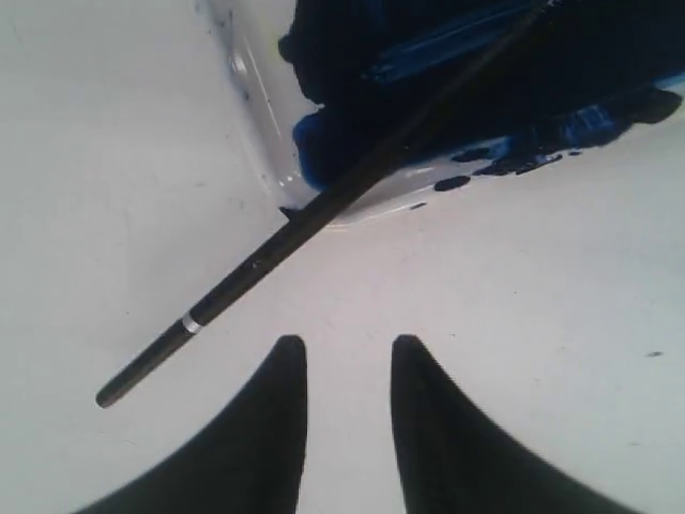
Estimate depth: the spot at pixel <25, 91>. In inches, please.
About 9.2 inches from the camera.

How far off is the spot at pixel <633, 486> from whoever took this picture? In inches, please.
I'd say 9.0 inches.

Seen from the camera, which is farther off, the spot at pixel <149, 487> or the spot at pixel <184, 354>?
The spot at pixel <184, 354> sits farther back.

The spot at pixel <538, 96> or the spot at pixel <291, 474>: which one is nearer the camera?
Pretty sure it's the spot at pixel <291, 474>.

